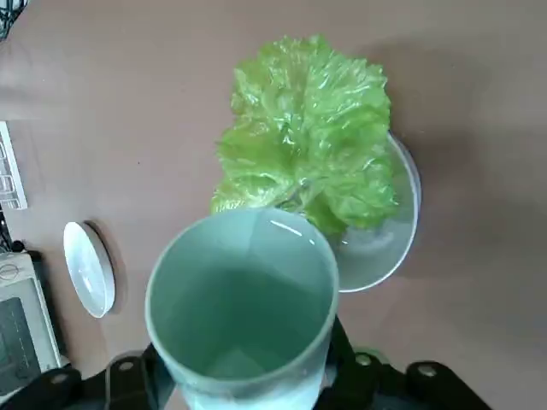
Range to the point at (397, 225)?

18.5 centimeters

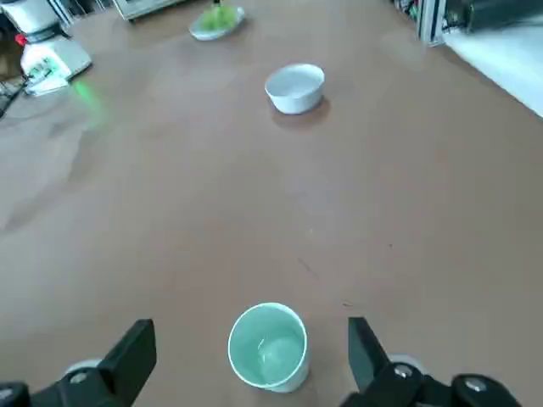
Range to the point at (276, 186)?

54.7 centimeters

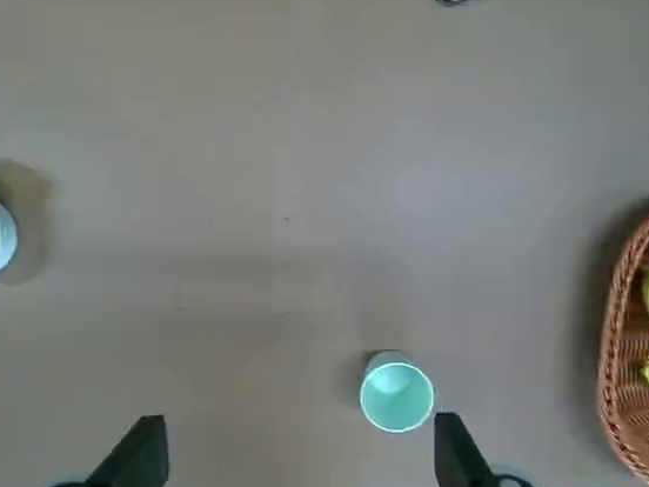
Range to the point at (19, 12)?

56.4 centimeters

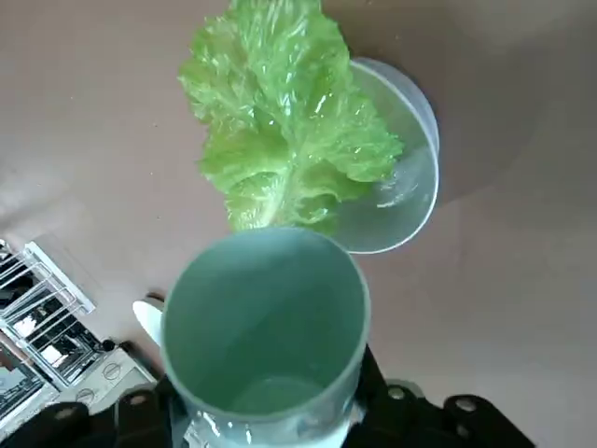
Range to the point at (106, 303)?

83.7 centimeters

